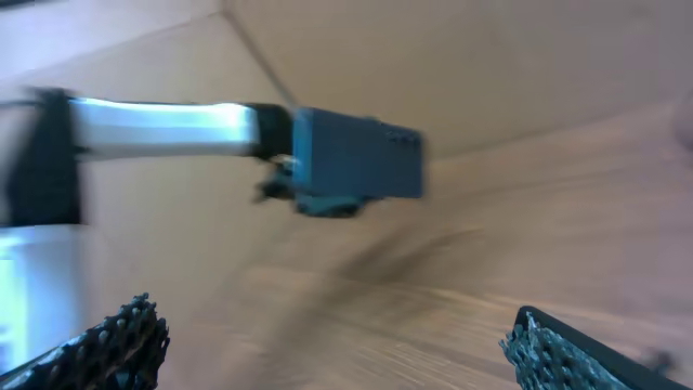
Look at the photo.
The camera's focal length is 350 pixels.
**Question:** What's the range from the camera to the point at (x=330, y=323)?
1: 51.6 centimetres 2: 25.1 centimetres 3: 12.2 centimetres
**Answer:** 1

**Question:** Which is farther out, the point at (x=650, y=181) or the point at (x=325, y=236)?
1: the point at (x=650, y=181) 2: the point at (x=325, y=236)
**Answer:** 2

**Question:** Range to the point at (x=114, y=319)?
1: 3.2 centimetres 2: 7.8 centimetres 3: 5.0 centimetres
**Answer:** 2

